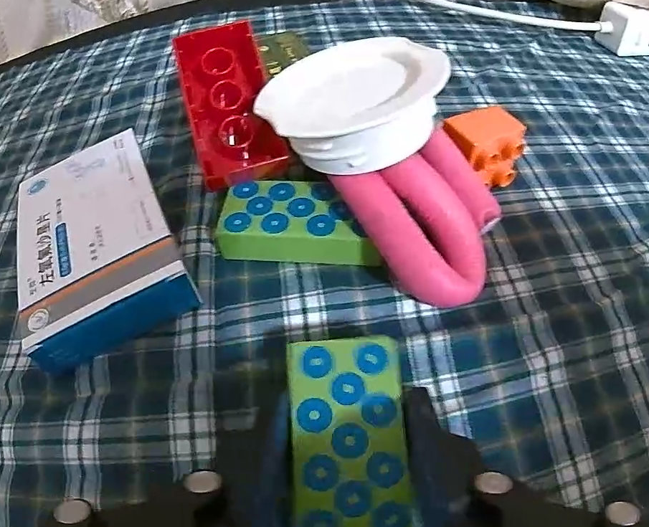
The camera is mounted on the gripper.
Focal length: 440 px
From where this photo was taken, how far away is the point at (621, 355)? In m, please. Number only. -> 0.133
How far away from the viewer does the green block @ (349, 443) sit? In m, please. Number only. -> 0.106
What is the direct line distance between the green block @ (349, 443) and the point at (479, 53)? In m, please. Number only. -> 0.275
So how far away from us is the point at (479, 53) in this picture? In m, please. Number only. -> 0.272
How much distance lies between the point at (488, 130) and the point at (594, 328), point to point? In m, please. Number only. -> 0.087
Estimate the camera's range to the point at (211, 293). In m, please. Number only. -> 0.154
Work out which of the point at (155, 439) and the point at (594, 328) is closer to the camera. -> point at (155, 439)
